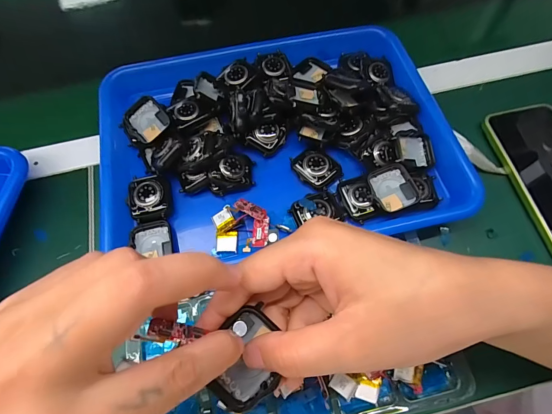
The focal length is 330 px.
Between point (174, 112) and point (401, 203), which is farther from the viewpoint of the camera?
point (174, 112)

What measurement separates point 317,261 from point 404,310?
3.8 centimetres

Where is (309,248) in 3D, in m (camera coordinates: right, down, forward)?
(0.014, 0.018, 0.138)

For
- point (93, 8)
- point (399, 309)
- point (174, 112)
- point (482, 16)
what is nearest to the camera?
point (399, 309)

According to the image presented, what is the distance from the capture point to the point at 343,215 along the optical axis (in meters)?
0.296

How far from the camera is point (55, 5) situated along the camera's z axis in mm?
1699

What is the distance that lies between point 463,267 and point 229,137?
0.741ft

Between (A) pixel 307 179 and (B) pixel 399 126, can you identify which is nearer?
(A) pixel 307 179

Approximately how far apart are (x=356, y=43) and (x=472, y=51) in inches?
28.22

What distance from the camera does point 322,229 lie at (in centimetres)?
14.1

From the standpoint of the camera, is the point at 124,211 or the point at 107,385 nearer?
the point at 107,385

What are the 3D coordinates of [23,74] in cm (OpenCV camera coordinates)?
(-123.5, -64.8, 159.8)

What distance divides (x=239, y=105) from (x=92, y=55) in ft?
6.570

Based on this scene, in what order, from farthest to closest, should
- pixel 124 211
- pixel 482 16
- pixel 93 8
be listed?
pixel 93 8
pixel 482 16
pixel 124 211

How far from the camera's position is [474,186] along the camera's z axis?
0.286 metres

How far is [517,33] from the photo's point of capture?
2.527 ft

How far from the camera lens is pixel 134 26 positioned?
192.3cm

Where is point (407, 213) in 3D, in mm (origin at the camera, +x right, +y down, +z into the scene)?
(115, 5, 288)

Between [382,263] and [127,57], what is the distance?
225.6cm

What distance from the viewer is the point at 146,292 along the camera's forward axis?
0.099m

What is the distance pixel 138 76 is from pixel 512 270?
36.3 centimetres

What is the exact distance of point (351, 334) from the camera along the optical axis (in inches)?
5.13

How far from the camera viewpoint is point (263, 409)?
0.249m
